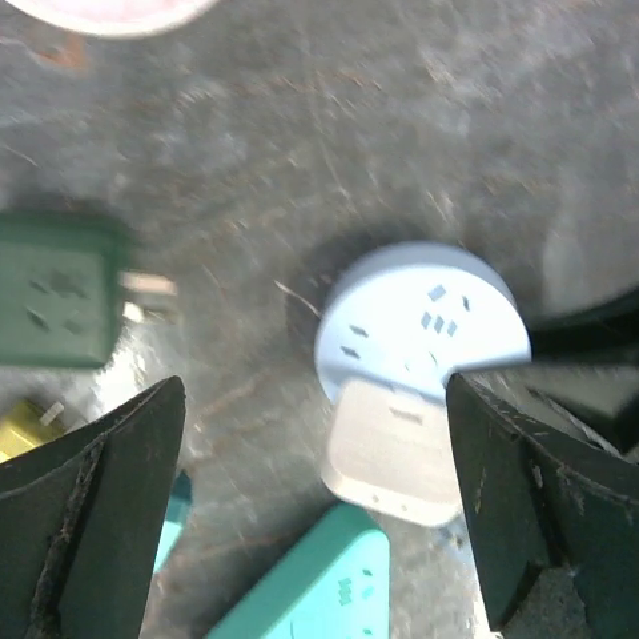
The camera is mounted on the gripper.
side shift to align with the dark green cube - 0.100 metres left
